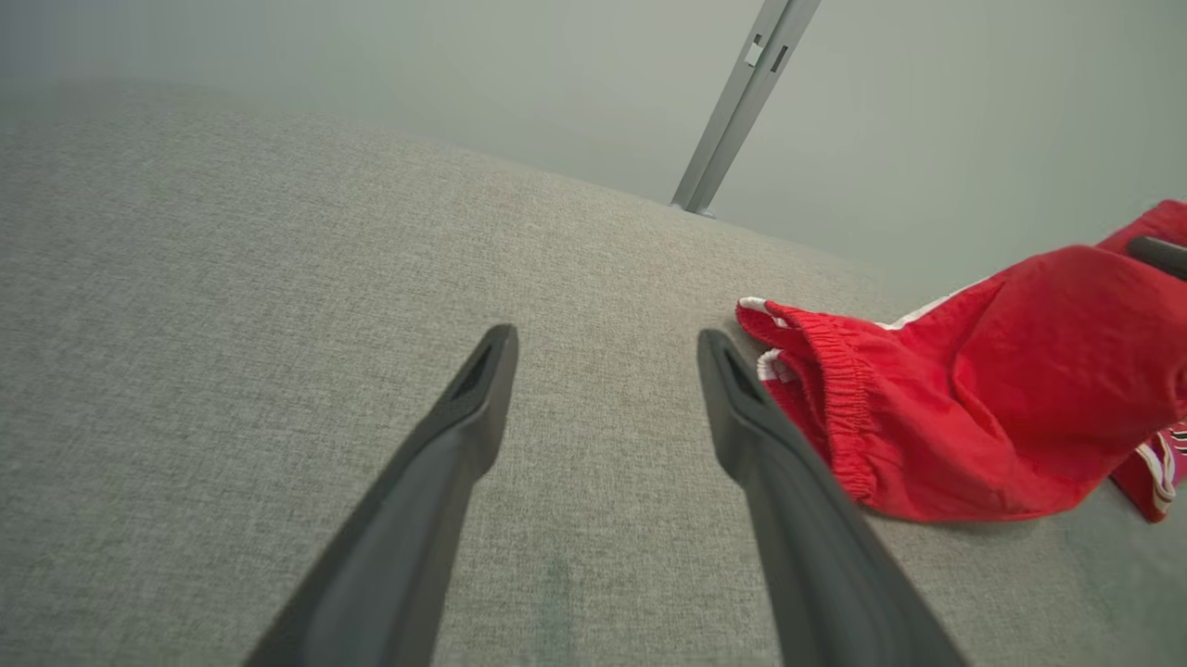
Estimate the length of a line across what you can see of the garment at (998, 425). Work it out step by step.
Actual span ≈ 12.7 cm
Edges: (967, 287), (1020, 518)
Span in pixels = sqrt((1020 - 967)^2 + (518 - 287)^2) = 237 px
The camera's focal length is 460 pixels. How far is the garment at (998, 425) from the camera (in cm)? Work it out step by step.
Distance = focal length * actual span / span in pixels = 460 * 12.7 / 237 = 24.6 cm
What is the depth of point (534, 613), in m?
0.14
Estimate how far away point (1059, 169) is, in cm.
67.8
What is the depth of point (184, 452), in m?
0.14
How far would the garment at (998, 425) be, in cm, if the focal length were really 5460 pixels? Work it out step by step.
Distance = focal length * actual span / span in pixels = 5460 * 12.7 / 237 = 292.6 cm
